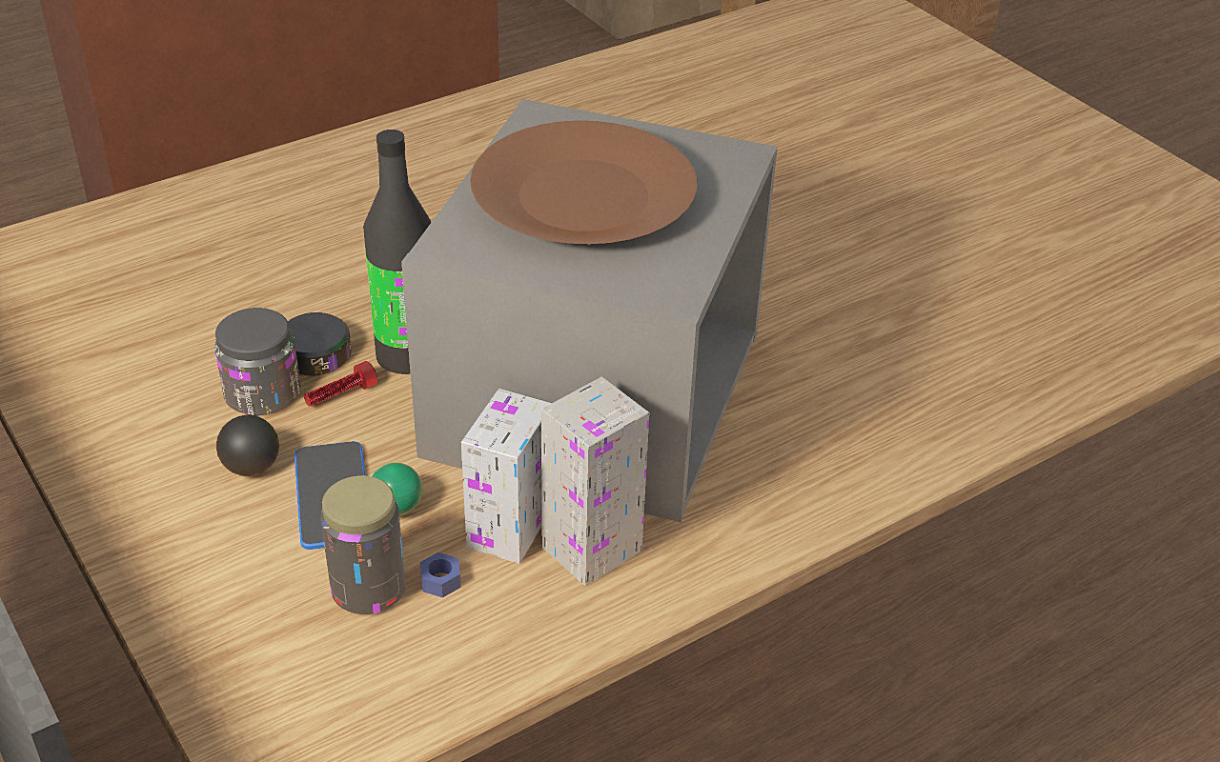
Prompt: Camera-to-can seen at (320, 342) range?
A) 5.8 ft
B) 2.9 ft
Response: A

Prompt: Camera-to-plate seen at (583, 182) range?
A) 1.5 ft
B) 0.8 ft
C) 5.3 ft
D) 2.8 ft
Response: C

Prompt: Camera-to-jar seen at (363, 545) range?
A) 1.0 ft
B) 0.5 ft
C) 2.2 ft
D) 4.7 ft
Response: D

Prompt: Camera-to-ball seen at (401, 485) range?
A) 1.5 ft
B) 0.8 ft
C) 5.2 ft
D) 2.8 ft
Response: C

